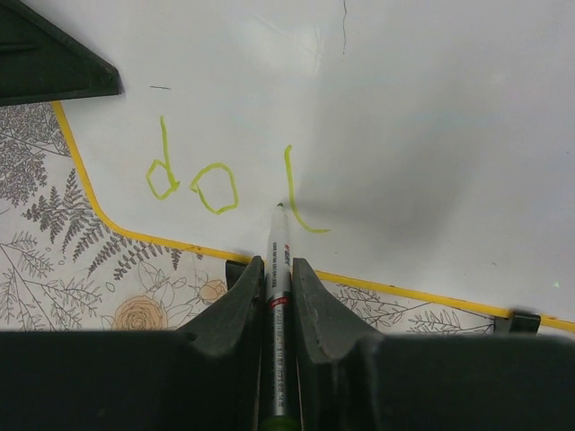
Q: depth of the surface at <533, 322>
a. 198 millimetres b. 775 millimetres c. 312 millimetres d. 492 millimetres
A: a
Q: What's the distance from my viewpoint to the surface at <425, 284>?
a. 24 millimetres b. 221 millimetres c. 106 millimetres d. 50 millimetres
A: b
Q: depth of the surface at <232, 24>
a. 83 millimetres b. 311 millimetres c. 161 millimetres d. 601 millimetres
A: c
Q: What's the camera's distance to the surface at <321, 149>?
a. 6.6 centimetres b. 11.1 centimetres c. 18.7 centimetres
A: c
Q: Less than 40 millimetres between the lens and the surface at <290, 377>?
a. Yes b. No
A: b
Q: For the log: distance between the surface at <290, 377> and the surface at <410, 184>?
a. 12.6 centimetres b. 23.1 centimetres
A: a
